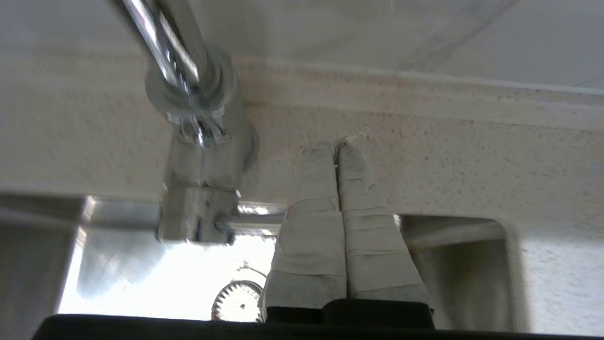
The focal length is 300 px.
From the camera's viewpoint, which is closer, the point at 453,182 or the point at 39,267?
the point at 453,182

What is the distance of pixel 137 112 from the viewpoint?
0.825 feet

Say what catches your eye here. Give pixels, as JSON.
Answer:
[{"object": "lever", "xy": [255, 219]}]

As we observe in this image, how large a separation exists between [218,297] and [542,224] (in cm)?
38.2

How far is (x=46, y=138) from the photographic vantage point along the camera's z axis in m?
0.239

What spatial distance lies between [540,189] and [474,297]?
0.396 feet

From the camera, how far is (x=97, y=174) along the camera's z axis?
0.235 m

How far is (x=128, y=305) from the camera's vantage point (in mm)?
412

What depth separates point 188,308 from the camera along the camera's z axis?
1.376ft

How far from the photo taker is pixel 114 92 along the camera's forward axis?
255mm

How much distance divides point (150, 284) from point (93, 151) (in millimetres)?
253

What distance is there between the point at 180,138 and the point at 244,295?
1.043 feet

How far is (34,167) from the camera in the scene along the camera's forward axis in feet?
0.763

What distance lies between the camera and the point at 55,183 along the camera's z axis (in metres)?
0.231

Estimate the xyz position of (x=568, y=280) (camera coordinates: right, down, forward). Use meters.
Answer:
(0.209, 0.086, 0.236)

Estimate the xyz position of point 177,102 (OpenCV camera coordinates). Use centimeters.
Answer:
(-6.4, -3.5, 15.4)

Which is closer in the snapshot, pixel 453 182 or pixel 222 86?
pixel 222 86

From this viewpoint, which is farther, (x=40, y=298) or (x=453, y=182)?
(x=40, y=298)
